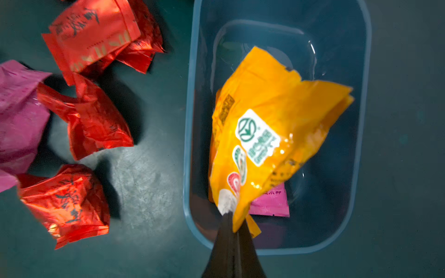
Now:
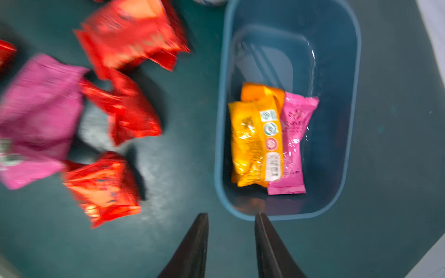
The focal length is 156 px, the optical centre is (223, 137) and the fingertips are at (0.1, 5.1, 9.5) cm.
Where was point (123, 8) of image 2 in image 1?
[86, 6]
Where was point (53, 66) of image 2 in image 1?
[18, 72]
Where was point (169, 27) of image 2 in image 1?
[137, 24]
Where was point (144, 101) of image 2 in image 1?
[107, 108]
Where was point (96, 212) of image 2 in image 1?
[58, 231]
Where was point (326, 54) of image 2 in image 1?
[328, 49]
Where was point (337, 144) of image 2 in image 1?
[341, 158]
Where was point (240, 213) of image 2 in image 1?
[204, 238]
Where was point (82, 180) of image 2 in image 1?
[41, 197]
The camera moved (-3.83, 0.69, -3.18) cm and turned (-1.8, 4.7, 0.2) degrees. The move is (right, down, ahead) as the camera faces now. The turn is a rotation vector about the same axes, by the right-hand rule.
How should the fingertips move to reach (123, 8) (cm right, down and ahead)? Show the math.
In image 1: (86, 6)
Lens distortion: small
Corrected for the turn = (86, 6) rotated by (1.8, -4.7, -0.2) degrees = (56, -14)
Shift in x = 56 − 123 = -67 px
Pixels from centre = 56 − 223 = -167 px
Depth = (focal length × move right − pixels from centre × move ahead) ÷ shift = (156 × (-3.83) − (-167) × (-3.18)) ÷ (-67) = (-597.48 − 531.06) ÷ (-67) = -1128.54 ÷ (-67) = 16.8 cm
Right of the camera ≈ -10.9 cm
Down from the camera ≈ -12.9 cm
Offset = (right, down, depth) − fingertips = (-10.9, -12.9, 16.8) − (0.1, 5.1, 9.5) = (-11.0, -18.0, 7.3) cm
If I closed now, would that point be between the fingertips? no
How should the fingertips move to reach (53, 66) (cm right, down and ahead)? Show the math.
In image 1: (18, 72)
Lens distortion: small
Corrected for the turn = (18, 72) rotated by (1.8, -4.7, -0.2) degrees = (-25, 58)
Shift in x = -25 − 53 = -78 px
Pixels from centre = -25 − 223 = -248 px
Depth = (focal length × move right − pixels from centre × move ahead) ÷ shift = (156 × (-3.83) − (-248) × (-3.18)) ÷ (-78) = (-597.48 − 788.64) ÷ (-78) = -1386.12 ÷ (-78) = 17.8 cm
Right of the camera ≈ -19.5 cm
Down from the camera ≈ -7.6 cm
Offset = (right, down, depth) − fingertips = (-19.5, -7.6, 17.8) − (0.1, 5.1, 9.5) = (-19.6, -12.7, 8.3) cm
If I closed now, would that point be between the fingertips? no
